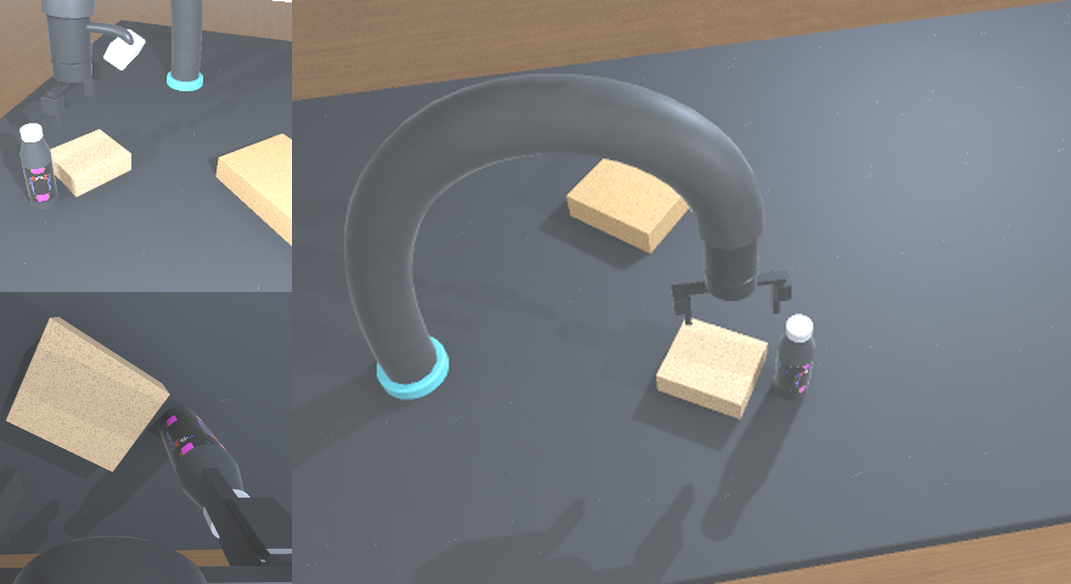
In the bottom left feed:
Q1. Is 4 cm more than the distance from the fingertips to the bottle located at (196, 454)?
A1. Nope

